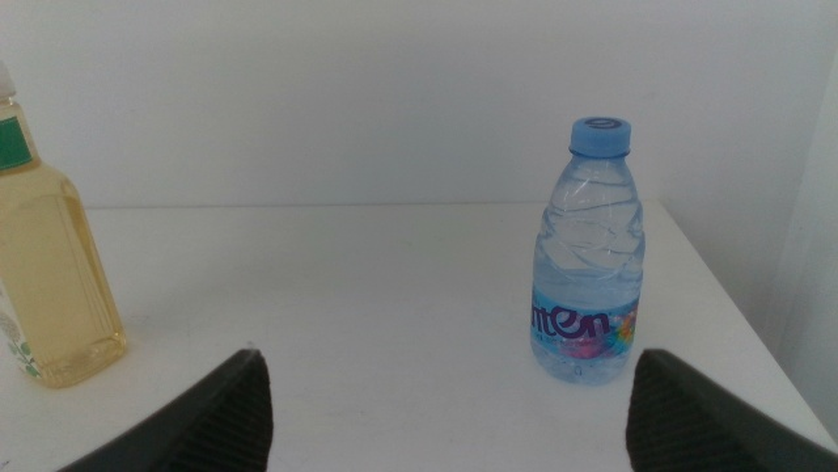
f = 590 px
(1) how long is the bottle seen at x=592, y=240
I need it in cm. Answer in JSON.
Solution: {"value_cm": 16.3}
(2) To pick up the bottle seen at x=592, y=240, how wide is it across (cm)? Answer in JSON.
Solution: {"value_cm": 6.1}
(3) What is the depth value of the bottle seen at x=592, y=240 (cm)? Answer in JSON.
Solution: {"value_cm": 33.2}
